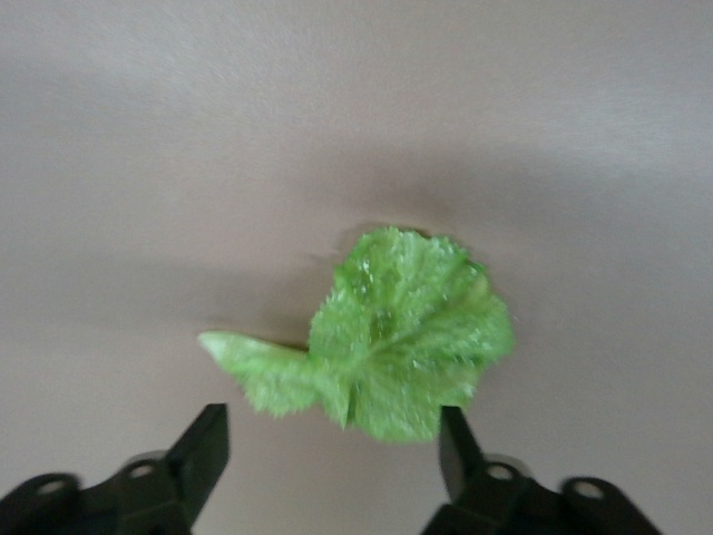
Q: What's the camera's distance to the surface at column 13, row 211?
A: The depth is 219 mm.
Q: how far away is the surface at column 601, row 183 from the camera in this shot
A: 218 mm, roughly.
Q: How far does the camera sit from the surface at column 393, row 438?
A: I'd estimate 260 mm.
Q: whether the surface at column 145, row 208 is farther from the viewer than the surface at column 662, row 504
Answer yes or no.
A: no
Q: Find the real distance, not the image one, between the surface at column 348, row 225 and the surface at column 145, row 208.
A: Somewhere around 104 mm.
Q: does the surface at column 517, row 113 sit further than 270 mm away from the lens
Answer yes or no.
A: no
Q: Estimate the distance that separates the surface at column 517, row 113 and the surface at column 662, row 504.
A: Estimated: 282 mm.
